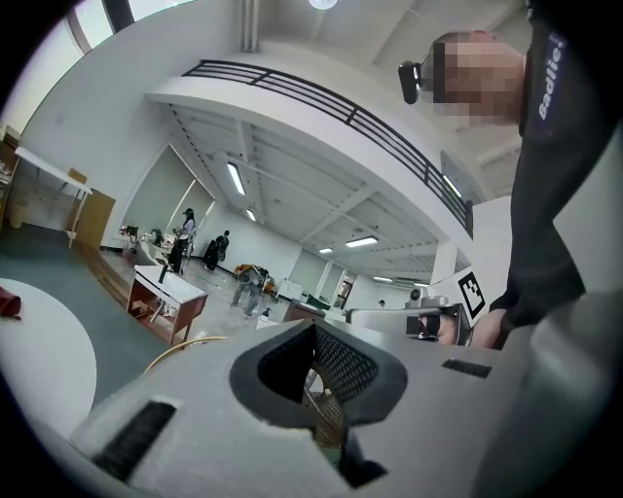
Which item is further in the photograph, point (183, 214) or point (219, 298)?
point (183, 214)

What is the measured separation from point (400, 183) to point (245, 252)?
483.1 centimetres

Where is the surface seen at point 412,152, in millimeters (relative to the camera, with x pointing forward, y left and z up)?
(1897, -1663, 1593)

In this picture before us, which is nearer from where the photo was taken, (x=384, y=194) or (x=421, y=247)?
(x=384, y=194)

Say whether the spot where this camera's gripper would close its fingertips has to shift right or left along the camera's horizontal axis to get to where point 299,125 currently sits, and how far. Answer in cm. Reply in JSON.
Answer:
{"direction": "left", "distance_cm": 13.6}

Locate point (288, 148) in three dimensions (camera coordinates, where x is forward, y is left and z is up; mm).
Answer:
(1859, 333, 1435)

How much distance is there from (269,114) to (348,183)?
4.608ft

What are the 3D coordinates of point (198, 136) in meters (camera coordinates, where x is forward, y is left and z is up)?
(2.124, 2.339, 2.299)

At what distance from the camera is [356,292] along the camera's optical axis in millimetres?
4819

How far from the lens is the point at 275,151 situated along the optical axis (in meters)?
2.006

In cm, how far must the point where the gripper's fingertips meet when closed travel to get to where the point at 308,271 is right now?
498.0

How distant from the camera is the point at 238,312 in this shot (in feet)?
9.694

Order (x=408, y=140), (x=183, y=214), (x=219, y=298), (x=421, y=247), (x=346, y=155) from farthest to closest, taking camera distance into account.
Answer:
(x=183, y=214)
(x=219, y=298)
(x=421, y=247)
(x=408, y=140)
(x=346, y=155)

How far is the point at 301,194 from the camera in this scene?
9.687 feet

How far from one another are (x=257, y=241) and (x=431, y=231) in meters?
4.841

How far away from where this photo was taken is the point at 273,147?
6.372 ft

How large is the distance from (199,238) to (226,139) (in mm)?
3966

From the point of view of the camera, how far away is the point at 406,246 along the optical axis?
3.038 m

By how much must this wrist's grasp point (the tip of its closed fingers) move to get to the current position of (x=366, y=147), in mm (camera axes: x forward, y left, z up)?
(1303, -609, 1194)

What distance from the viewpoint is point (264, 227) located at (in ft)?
16.639

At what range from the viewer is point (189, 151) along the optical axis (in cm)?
257.0

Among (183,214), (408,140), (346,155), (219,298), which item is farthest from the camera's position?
(183,214)

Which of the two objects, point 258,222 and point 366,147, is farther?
point 258,222

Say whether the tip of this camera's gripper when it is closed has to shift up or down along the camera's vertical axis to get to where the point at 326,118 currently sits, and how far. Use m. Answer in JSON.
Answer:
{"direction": "up", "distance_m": 1.520}

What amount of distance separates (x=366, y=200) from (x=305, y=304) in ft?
7.948

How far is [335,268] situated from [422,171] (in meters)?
3.855

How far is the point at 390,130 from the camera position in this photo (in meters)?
1.769
